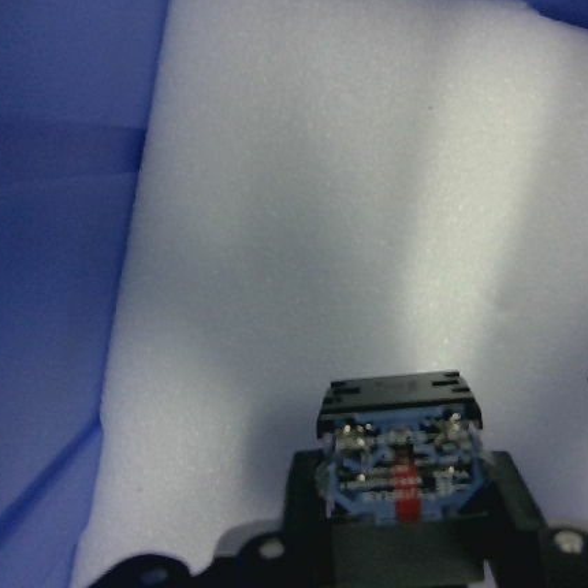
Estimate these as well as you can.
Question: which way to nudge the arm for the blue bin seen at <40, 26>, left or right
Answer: Left

